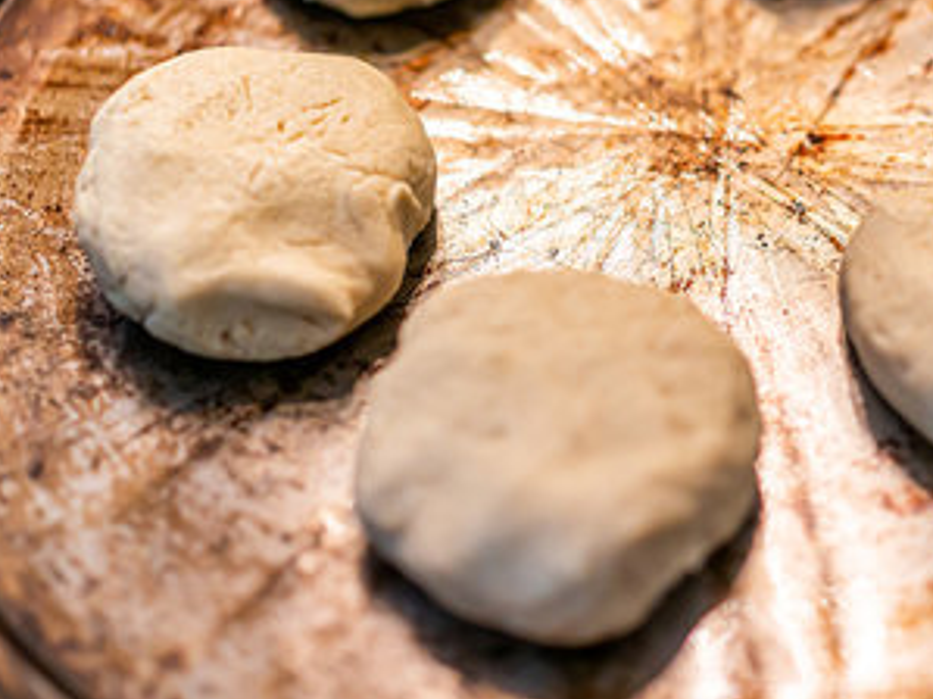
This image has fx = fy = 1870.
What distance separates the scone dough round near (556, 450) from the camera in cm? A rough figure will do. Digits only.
36

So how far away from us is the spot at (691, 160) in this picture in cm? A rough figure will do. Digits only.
45

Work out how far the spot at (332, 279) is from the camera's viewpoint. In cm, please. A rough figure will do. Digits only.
39

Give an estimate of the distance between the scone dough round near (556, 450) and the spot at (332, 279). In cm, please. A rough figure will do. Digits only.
7

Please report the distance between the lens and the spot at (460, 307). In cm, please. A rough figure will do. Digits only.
39

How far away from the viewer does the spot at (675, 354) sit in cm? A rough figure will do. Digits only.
38

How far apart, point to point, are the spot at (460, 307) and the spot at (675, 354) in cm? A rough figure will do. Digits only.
5

